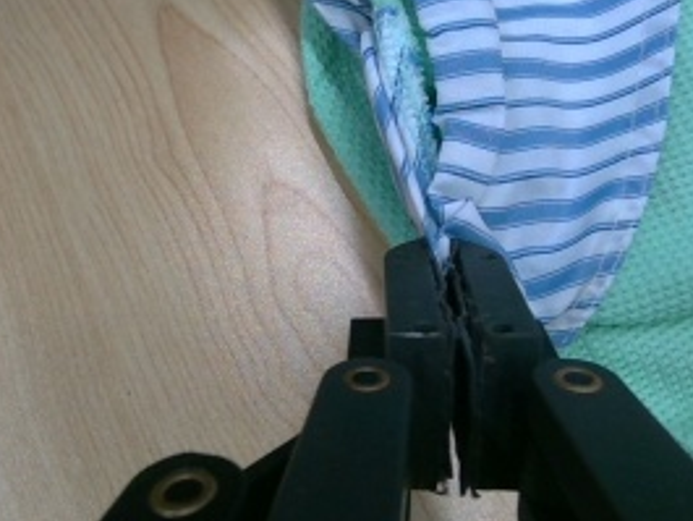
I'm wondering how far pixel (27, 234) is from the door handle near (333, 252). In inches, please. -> No door handle in this image
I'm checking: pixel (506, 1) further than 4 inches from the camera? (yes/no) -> Yes
